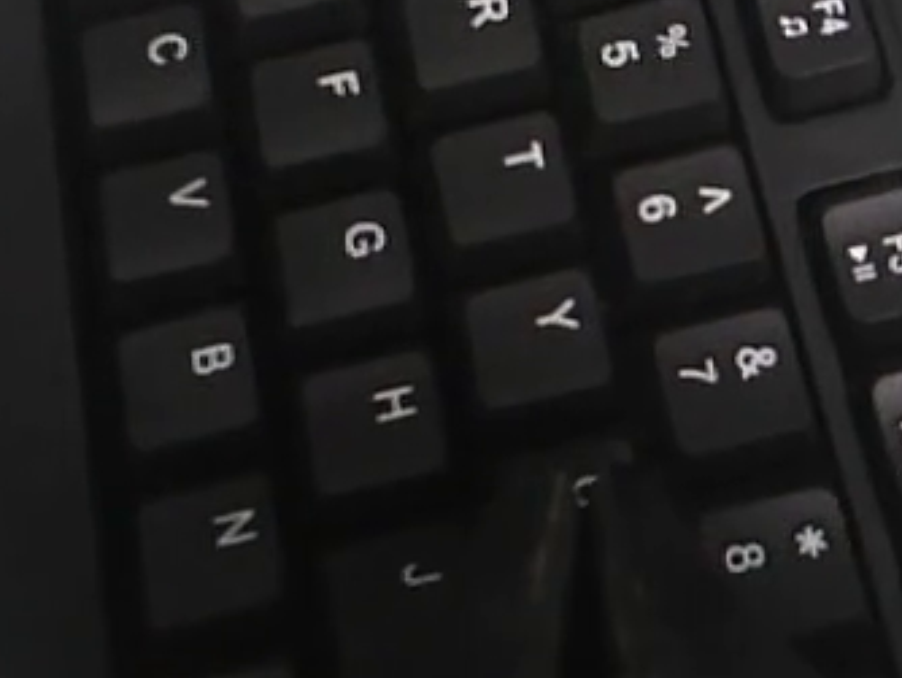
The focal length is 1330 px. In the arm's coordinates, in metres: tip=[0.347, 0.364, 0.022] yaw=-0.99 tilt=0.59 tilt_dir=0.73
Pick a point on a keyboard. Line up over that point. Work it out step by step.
Keyboard: pixel (360, 85)
Spot straight below the gripper: (592, 626)
Error right in the image ≈ -0.028 m
Error up in the image ≈ 0.060 m
Image right, in the arm's axes = (cos(yaw), sin(yaw)) = (cos(-0.99), sin(-0.99)) = (0.549, -0.836)
Image up, in the arm's axes = (-sin(yaw), cos(yaw)) = (0.836, 0.549)
Move = error right × image right + error up × image up = -0.028 × (0.549, -0.836) + 0.060 × (0.836, 0.549) = (0.035, 0.056) m
Goal = tip + move = (0.347, 0.364) + (0.035, 0.056) = (0.382, 0.420) m
Distance to move = √(0.035² + 0.056²) = 0.066 m
Lined up already (within 0.02 m)? 0.066 ≥ 0.02, so no
